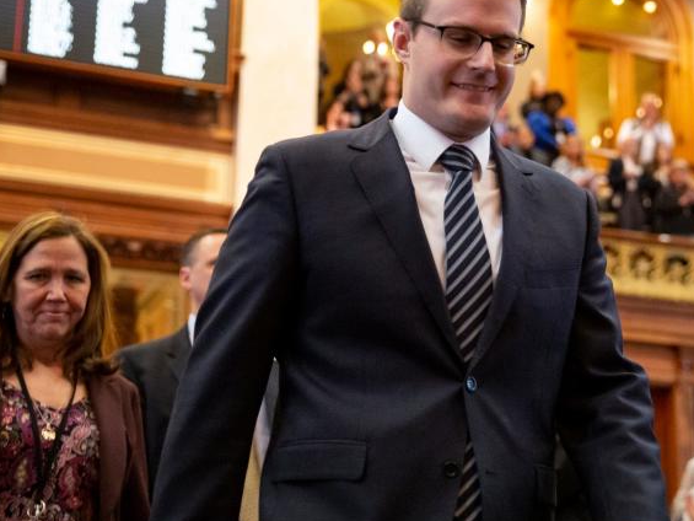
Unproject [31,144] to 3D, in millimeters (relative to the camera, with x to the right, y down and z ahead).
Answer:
(-2006, -737, 9261)

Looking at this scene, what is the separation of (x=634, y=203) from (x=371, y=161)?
1010cm

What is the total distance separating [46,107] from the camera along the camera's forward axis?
934 centimetres

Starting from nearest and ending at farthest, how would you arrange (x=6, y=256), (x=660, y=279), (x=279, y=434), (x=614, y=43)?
1. (x=279, y=434)
2. (x=6, y=256)
3. (x=660, y=279)
4. (x=614, y=43)

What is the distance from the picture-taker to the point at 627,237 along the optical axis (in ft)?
38.2

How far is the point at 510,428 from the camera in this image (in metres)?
2.05

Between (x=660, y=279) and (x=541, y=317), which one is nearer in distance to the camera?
(x=541, y=317)

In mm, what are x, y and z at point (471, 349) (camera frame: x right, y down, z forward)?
(181, 130, 2089)

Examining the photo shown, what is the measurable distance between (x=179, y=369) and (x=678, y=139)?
11472 millimetres

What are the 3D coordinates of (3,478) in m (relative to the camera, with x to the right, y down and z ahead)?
(-0.69, 0.44, 2.92)

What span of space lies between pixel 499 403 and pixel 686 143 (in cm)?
1284

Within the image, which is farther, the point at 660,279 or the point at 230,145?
the point at 660,279

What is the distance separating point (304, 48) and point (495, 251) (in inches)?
308

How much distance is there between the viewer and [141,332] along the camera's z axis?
9357 mm

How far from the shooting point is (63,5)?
29.9 feet

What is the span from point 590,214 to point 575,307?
0.69 ft

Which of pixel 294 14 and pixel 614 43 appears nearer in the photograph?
pixel 294 14

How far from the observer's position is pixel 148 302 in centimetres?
939

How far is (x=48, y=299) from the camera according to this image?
3.13 metres

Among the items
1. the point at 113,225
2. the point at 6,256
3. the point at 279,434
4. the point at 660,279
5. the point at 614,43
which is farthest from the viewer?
the point at 614,43

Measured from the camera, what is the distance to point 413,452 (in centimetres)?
198

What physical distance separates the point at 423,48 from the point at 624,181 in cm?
1012

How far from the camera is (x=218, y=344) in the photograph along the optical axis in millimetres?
2091
